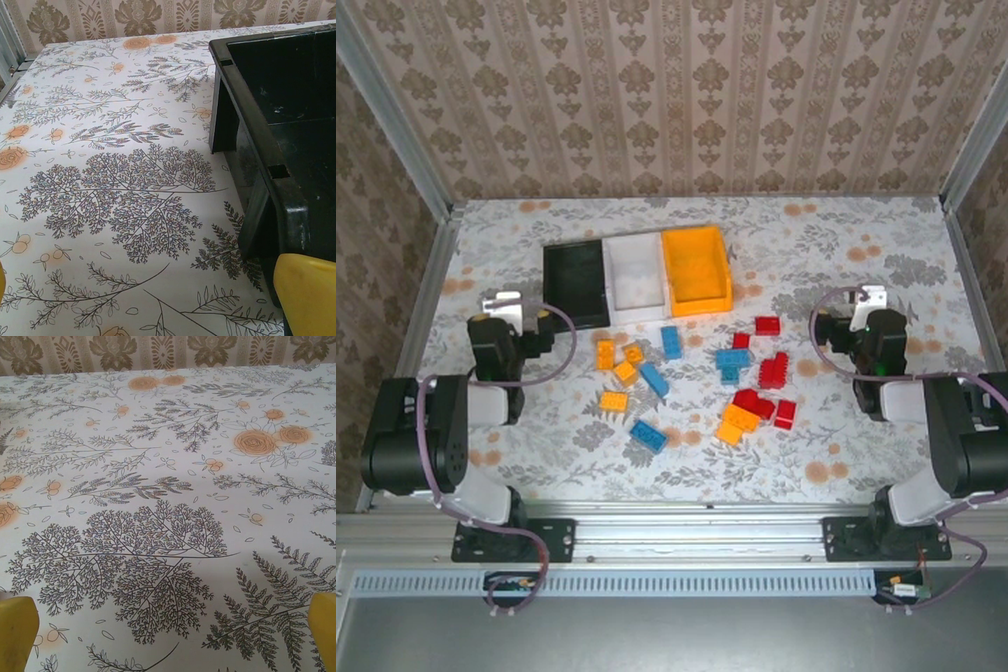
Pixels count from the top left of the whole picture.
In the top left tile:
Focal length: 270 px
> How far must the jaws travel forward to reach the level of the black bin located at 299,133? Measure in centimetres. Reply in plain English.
I'd say 14.6 cm.
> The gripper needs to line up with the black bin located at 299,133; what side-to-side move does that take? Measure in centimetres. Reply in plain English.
13.6 cm to the right to line up with the black bin located at 299,133.
